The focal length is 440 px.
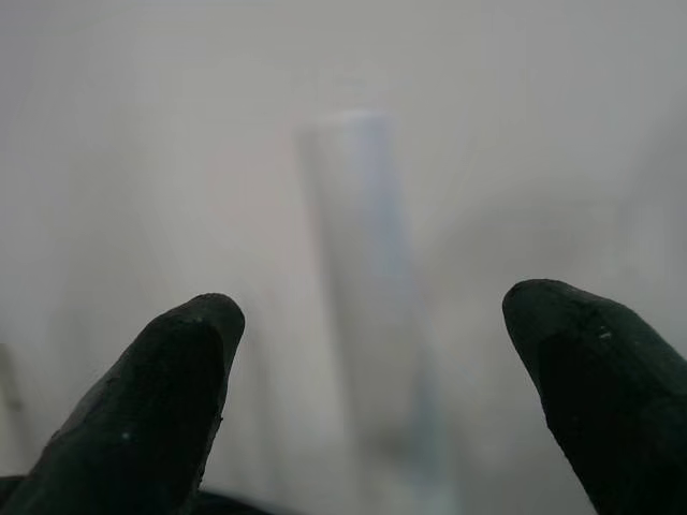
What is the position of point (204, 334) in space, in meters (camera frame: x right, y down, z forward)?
(-0.026, 0.014, 0.079)

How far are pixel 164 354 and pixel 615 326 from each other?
0.072 meters

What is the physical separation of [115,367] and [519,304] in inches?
3.07

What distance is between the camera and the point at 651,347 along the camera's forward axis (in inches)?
2.56

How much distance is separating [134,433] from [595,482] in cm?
6.9

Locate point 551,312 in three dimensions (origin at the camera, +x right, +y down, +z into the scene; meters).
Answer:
(0.038, 0.010, 0.080)

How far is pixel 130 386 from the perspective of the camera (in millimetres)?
64

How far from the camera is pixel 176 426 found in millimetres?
63

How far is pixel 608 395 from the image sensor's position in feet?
0.208

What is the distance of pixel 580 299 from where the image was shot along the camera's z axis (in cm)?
7.8

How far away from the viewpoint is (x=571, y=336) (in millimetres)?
72

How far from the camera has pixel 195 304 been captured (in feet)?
0.286

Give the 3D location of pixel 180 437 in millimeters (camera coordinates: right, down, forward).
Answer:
(-24, 26, 64)

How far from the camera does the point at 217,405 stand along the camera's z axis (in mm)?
79

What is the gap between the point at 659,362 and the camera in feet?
0.205

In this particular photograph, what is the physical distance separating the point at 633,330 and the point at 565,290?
0.018 meters
